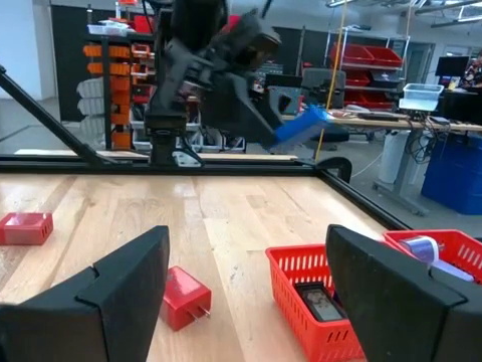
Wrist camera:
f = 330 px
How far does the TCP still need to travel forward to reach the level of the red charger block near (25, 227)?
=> The red charger block near (25, 227) lies ahead of the gripper tips, along the gripper axis, by 27.6 centimeters.
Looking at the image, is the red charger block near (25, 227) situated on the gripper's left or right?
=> The side of the gripper that the red charger block near (25, 227) is on is the left.
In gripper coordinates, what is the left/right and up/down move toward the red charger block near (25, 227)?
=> To center the red charger block near (25, 227) on the tool axis, the gripper moves 25.9 centimeters left and 14.8 centimeters down.
